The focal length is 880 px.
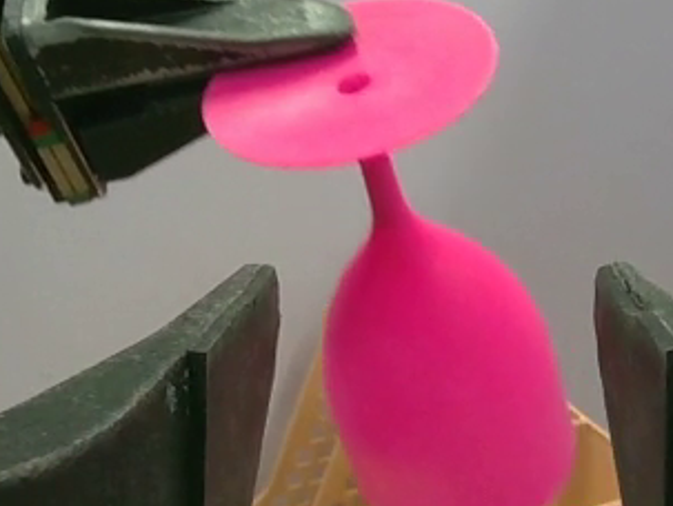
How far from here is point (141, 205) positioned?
69.5 centimetres

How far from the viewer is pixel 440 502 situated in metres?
0.276

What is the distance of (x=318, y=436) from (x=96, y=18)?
57.6cm

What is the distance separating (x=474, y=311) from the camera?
250 mm

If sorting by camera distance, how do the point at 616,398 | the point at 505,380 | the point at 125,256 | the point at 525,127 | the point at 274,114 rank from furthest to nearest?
the point at 525,127 > the point at 125,256 > the point at 505,380 > the point at 274,114 > the point at 616,398

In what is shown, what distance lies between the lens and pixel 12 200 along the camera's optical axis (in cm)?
66.9

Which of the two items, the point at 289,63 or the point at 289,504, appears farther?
the point at 289,504

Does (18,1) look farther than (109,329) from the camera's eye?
No

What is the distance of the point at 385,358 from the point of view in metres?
0.254

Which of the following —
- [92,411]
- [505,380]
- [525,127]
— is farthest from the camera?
[525,127]

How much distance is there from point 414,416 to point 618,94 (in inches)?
23.60

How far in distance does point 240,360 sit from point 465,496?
17.0 centimetres

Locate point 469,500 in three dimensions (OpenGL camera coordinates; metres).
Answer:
(0.042, -0.077, -0.274)

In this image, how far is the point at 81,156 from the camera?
0.243 m

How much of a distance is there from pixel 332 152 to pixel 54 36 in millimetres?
75

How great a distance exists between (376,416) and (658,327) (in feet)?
0.536

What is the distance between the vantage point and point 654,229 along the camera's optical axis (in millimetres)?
839

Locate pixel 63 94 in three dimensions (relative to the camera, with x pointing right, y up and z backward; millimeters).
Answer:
(-68, 40, -227)

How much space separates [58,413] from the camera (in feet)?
0.297

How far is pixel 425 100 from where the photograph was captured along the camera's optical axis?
0.202 m

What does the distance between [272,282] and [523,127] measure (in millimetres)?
651

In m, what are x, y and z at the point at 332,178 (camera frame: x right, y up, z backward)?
(-0.002, 0.062, -0.728)
